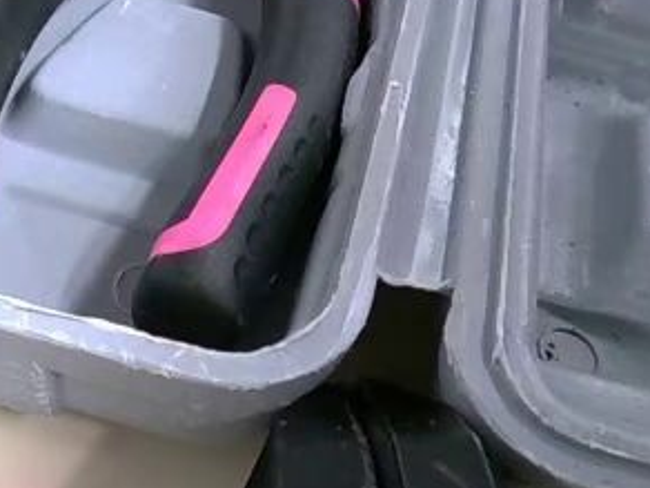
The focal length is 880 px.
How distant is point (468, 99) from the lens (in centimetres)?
9.8

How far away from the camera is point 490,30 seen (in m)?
0.11

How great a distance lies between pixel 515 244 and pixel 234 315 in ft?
0.09

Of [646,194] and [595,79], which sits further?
[595,79]

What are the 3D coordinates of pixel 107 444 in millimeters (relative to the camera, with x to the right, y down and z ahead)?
(-25, 23, 97)

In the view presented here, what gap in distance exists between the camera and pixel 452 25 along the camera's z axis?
0.10 metres

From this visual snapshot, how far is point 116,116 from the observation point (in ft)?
0.37

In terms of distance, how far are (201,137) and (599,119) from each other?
61 millimetres

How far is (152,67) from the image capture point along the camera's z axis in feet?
0.39

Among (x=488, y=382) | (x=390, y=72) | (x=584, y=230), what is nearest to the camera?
(x=488, y=382)

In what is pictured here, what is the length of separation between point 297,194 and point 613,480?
1.65 inches

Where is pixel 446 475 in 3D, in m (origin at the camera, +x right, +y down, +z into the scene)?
(0.010, 0.018, 0.069)

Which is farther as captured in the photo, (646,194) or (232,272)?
(646,194)

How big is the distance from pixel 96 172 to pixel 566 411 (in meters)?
0.07

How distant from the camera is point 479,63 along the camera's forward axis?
4.03 inches

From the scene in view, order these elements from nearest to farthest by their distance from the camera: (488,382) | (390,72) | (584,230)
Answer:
(488,382)
(390,72)
(584,230)

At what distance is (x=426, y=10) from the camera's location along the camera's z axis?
4.17 inches

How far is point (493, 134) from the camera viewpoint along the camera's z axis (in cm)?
9.4

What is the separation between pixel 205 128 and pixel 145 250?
0.02m

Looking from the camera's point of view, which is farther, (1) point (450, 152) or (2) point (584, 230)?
(2) point (584, 230)

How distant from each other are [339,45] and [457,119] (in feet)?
0.07

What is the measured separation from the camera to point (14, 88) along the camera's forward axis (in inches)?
4.48

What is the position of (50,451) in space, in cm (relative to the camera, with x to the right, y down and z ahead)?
(-3.1, 2.3, 9.6)
